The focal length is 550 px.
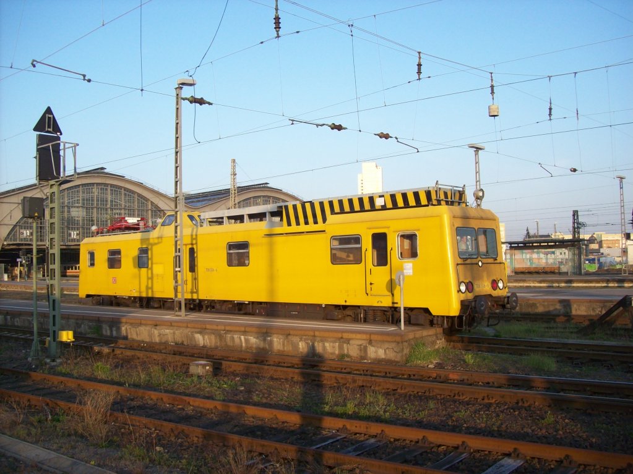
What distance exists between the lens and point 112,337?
17.2m

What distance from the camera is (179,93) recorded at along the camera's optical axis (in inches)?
693

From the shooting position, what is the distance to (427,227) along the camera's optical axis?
1276 cm

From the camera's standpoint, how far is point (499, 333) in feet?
50.6

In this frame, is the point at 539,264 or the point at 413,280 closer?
the point at 413,280

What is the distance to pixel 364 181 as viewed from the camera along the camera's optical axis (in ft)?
61.4

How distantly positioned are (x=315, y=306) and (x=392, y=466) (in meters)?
9.96

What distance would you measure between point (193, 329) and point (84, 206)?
1838 inches

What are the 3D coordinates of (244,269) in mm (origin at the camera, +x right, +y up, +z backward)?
(-2220, -988, -17001)

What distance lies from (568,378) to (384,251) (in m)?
5.21

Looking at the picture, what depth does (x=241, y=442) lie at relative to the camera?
6700 mm

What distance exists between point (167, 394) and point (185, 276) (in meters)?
10.5

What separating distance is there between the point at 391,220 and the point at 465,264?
6.58ft

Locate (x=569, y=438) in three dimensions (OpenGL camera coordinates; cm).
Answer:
(306, -244, -669)

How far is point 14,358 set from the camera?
46.7 ft

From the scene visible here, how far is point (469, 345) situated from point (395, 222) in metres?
3.40

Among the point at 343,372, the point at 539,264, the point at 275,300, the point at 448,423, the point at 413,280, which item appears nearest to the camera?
the point at 448,423

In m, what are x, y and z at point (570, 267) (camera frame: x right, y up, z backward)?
(19.10, -2.28, -41.61)

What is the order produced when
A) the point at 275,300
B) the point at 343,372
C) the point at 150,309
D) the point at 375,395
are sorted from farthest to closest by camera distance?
the point at 150,309 → the point at 275,300 → the point at 343,372 → the point at 375,395

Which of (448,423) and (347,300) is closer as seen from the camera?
(448,423)

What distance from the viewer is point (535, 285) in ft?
107

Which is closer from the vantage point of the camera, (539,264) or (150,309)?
(150,309)

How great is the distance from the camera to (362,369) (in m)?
10.9
